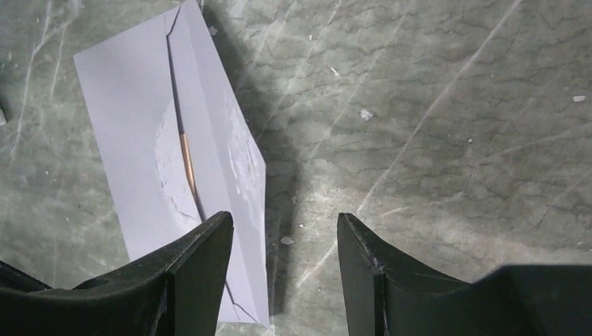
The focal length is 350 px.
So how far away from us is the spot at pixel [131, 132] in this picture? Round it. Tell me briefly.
0.26m.
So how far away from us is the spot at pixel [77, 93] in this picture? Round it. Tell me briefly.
0.28m.
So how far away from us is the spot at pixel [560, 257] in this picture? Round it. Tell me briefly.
0.17m.
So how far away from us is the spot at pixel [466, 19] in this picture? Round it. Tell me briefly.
0.17m.
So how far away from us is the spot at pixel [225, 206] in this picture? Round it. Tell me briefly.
0.24m.
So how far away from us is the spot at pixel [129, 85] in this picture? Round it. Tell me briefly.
0.26m.
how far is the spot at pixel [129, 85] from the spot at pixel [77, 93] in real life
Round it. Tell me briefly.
About 0.06m, straight-line.
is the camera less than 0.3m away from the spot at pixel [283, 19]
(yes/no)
yes
